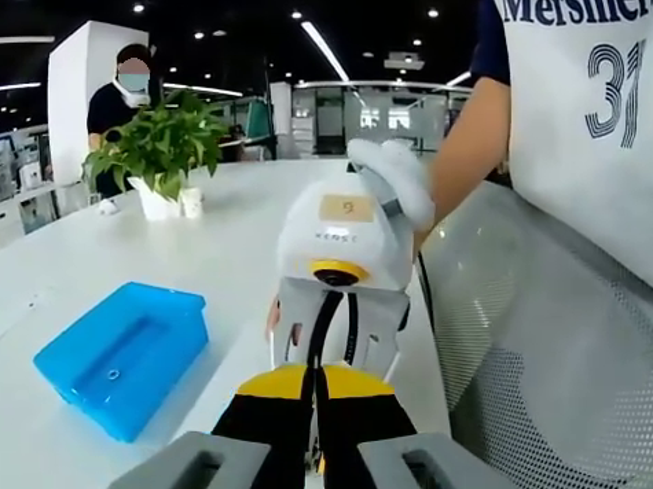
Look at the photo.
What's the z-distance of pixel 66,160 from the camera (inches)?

It's roughly 82.0 in from the lens.

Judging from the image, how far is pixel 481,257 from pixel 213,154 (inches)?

Best guess: 25.8 in.

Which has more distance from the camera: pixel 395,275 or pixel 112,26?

It's pixel 112,26.

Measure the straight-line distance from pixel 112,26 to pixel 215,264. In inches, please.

About 142.4 in, straight-line.

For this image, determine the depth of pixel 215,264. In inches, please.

Somewhere near 17.8 in.

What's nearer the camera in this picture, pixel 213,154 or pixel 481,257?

Pixel 481,257 is closer.

